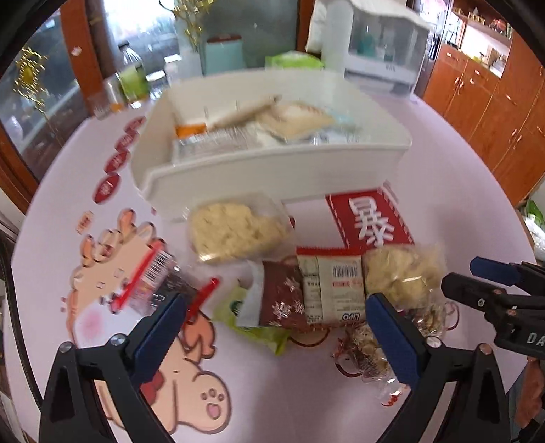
(1) distance from camera to the spot at pixel (138,331)?
A: 0.05 m B: 0.07 m
Solution: B
(2) From the camera's point of view, is the spot at pixel (126,199) or the spot at pixel (421,85) farther away?
A: the spot at pixel (126,199) B: the spot at pixel (421,85)
Solution: B
(3) Can you tell if the spot at pixel (289,287) is closer to the camera than the spot at pixel (360,117)?
A: No B: Yes
Solution: B
(4) How far away does the spot at pixel (302,185) sit from the point where this was shot?
A: 0.51 m B: 0.05 m C: 0.23 m D: 0.11 m
Solution: C
(5) How far away from the viewer does the spot at pixel (360,345) sit?
A: 0.15 m B: 0.44 m C: 0.26 m
Solution: A
(6) how far between the spot at pixel (302,185) and the spot at pixel (126,199)
A: 0.24 m B: 0.15 m C: 0.39 m
Solution: A
(7) Please determine how far apart the spot at pixel (421,85) and the spot at pixel (360,345) are.
A: 6.12 m B: 2.92 m C: 12.82 m
Solution: B
